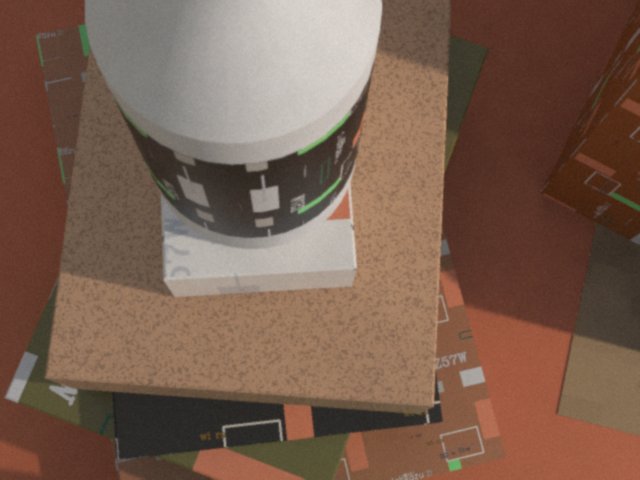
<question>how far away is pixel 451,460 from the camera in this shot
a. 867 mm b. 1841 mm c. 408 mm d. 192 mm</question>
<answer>c</answer>
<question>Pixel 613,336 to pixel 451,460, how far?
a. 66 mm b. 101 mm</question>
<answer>b</answer>
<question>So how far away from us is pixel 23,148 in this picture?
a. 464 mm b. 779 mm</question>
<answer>a</answer>
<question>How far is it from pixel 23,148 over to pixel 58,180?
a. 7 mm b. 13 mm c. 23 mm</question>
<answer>c</answer>
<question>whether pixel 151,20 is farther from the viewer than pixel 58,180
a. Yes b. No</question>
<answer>b</answer>
